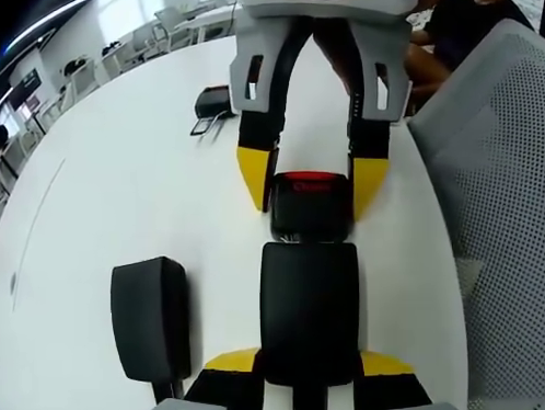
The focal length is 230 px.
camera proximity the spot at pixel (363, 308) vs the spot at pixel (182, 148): The spot at pixel (363, 308)
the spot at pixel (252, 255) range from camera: 156 millimetres
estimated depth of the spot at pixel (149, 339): 107 millimetres
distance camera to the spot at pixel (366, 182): 137 millimetres
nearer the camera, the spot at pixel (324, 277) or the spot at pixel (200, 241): The spot at pixel (324, 277)
